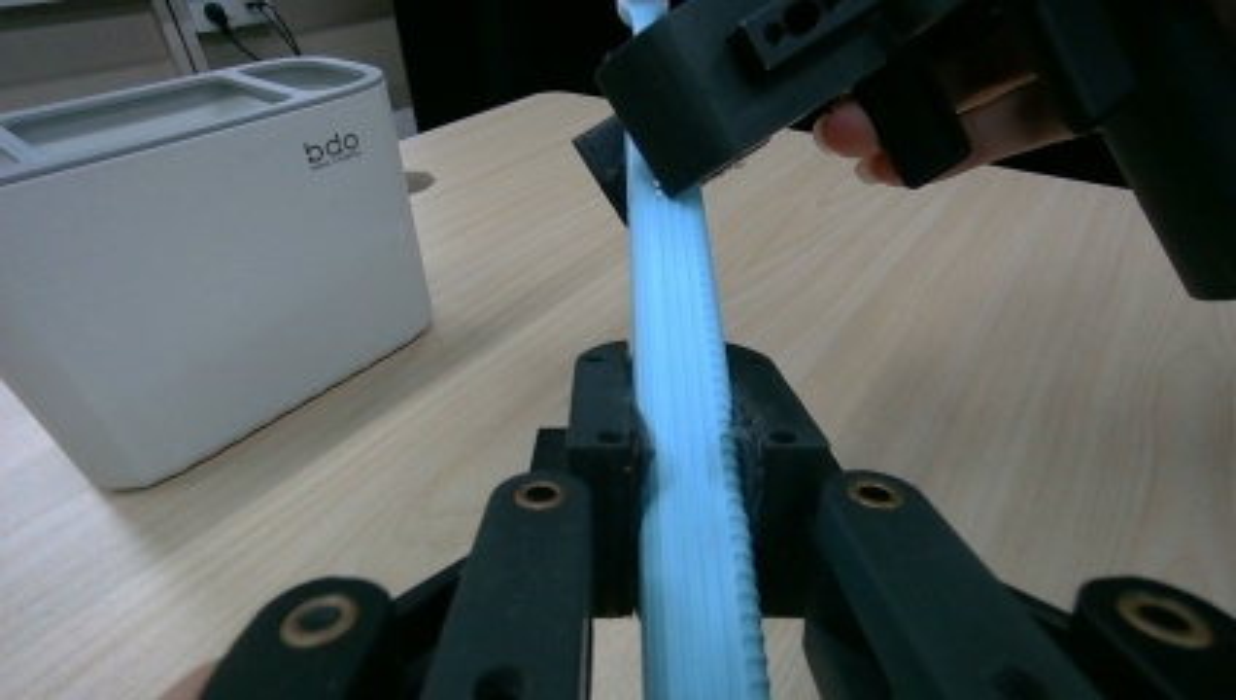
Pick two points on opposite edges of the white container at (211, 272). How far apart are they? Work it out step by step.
True size ≈ 13.8 cm
Opposite edges: (163, 82), (236, 439)
Size in the image = √((236 - 163)² + (439 - 82)²) = 364 px
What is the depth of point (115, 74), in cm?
124.5
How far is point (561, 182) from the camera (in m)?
0.424
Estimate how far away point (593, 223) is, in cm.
37.4
